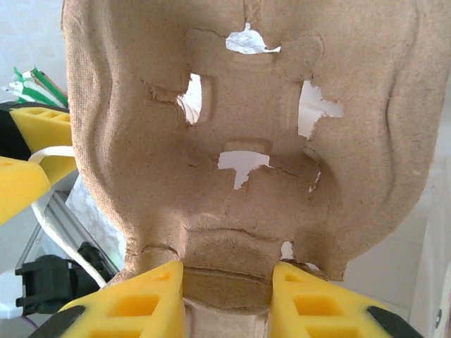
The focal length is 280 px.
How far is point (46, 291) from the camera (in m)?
0.440
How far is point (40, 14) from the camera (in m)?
0.549
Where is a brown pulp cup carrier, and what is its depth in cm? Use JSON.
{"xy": [239, 134], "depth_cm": 9.8}
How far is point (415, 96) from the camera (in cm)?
6.9
